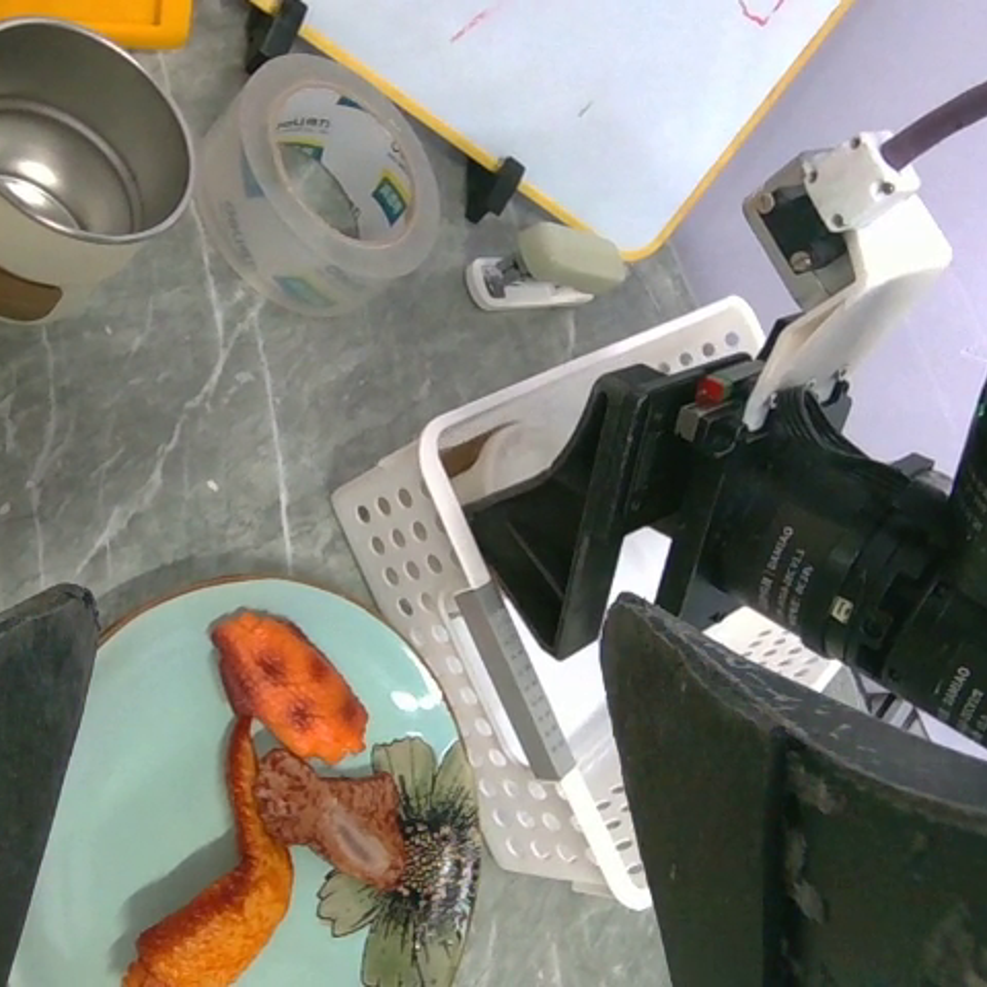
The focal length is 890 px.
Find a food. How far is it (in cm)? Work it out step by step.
Pixel: (288, 689)
Edge pixels: (220, 623), (351, 754)
Span in pixels = √((351 − 220)² + (754 − 623)²) = 185 px
Real span ≈ 7.4 cm
Depth = focal length × real span / span in pixels = 890 × 7.4 / 185 = 35.6 cm
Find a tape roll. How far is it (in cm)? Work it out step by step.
Pixel: (282, 190)
Edge pixels: (233, 106), (402, 274)
Span in pixels = √((402 − 233)² + (274 − 106)²) = 238 px
Real span ≈ 10.1 cm
Depth = focal length × real span / span in pixels = 890 × 10.1 / 238 = 37.8 cm
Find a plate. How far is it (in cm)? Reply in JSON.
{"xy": [142, 844], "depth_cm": 31.7}
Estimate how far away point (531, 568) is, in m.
0.316
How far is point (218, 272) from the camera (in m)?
0.401
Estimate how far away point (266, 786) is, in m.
0.326
